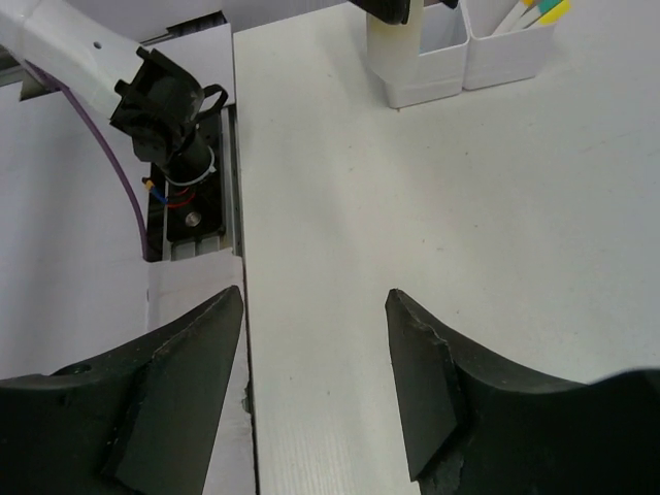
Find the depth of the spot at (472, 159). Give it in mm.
449 millimetres.

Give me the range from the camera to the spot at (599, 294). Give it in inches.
14.1 inches.

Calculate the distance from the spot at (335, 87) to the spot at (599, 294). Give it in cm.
39.5 centimetres.

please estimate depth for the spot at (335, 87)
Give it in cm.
54.2 centimetres.

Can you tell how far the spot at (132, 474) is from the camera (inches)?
2.8 inches.

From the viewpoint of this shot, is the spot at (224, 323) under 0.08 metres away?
No.

